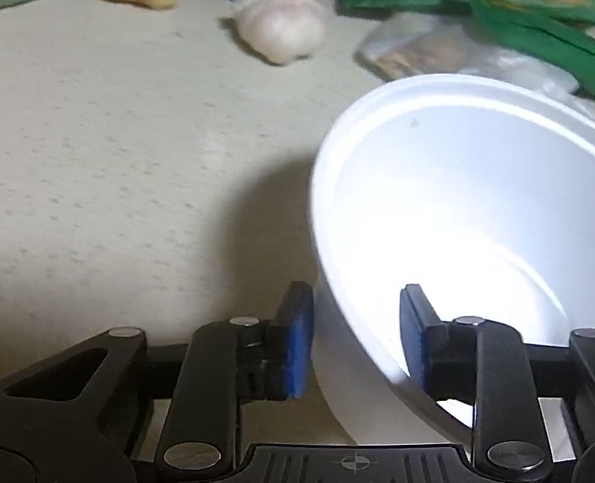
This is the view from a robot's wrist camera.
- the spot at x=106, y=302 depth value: 19cm.
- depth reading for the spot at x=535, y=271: 21cm.
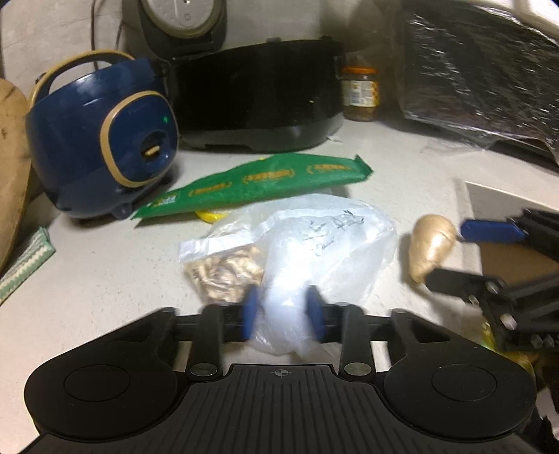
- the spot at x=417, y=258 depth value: 16cm.
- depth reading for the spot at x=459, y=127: 35cm.
